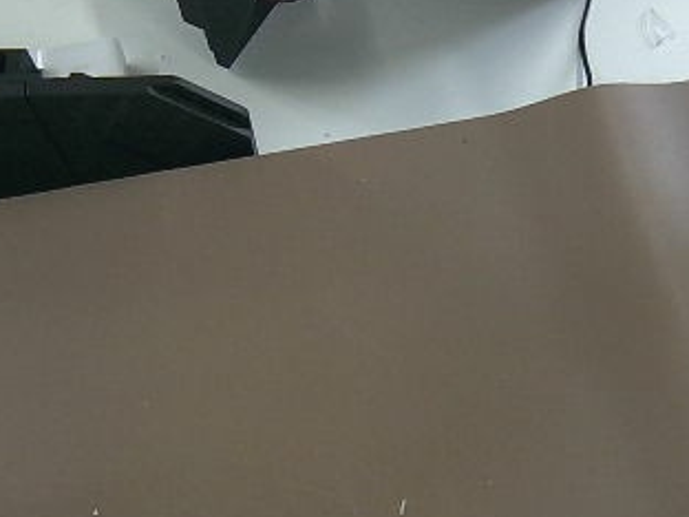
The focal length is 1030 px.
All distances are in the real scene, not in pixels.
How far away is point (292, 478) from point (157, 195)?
6.75 inches

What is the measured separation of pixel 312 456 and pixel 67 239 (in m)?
0.176

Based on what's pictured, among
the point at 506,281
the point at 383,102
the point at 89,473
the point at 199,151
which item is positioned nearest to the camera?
the point at 89,473

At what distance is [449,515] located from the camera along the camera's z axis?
0.482 meters

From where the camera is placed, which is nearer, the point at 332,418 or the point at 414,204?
the point at 332,418

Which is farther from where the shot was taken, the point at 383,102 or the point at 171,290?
the point at 383,102

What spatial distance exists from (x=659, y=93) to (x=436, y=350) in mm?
196

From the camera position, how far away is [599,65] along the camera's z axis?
708 millimetres

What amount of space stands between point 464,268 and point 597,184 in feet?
0.287

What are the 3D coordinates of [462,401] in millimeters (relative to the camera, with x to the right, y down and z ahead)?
(59, 71, 505)

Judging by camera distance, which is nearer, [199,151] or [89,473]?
[89,473]

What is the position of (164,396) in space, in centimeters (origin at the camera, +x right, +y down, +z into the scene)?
(-9.0, 6.9, 51.3)

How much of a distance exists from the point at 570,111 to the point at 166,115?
218 millimetres

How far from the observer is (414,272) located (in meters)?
0.535

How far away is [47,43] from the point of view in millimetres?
728

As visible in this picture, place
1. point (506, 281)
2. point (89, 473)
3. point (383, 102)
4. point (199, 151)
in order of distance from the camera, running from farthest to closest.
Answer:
point (383, 102)
point (199, 151)
point (506, 281)
point (89, 473)

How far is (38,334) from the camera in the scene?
1.735 feet

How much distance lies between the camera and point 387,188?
21.88 inches

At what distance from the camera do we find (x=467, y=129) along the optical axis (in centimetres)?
56.8

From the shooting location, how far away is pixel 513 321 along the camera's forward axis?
0.521 metres

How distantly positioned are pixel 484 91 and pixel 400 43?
0.225 feet

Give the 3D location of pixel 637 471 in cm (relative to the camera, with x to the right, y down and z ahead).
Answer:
(14.2, 10.3, 48.7)

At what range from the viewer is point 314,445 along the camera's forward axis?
499 mm
